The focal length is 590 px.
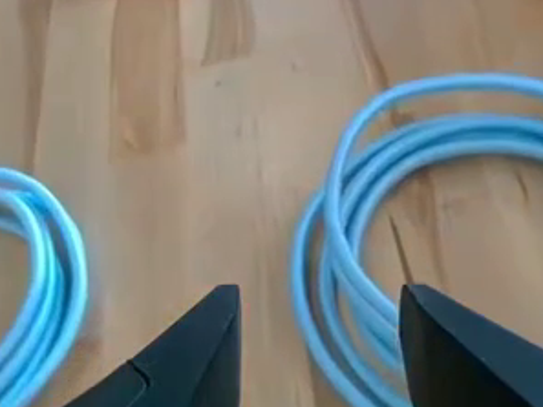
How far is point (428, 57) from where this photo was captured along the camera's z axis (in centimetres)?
29.1

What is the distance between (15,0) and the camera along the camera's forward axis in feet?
1.321

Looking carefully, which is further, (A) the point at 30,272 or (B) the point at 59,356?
(A) the point at 30,272

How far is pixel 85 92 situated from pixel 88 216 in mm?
85

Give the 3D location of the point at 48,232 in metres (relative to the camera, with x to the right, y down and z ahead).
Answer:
(-0.103, 0.014, 0.275)

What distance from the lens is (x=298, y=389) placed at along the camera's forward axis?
0.224 meters

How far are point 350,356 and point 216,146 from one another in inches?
4.97

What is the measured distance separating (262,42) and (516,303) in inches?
7.46

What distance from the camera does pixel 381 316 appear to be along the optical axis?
21.3 cm

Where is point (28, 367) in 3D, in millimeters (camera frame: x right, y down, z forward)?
(-100, 68, 244)

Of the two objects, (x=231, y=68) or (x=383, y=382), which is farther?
(x=231, y=68)

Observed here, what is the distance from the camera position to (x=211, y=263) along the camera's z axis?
0.263m

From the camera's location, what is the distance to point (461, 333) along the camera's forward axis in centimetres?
8.5

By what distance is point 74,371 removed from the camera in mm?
252

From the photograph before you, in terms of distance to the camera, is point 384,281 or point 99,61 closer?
point 384,281

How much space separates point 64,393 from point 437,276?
0.161m

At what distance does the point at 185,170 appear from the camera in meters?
0.293
